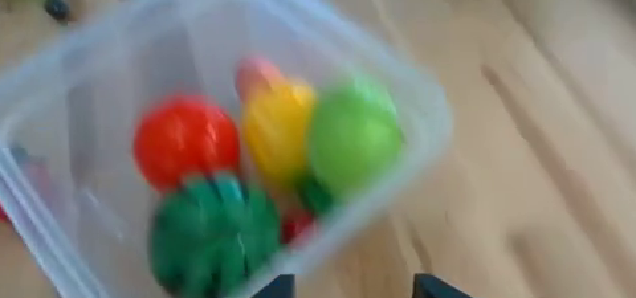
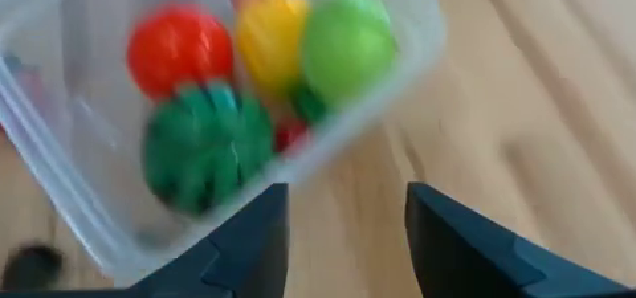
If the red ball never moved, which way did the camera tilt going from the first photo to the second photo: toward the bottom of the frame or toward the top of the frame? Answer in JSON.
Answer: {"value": "toward the bottom of the frame"}
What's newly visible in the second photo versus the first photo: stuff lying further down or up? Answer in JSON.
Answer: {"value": "down"}
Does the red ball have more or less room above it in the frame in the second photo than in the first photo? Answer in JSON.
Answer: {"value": "less"}
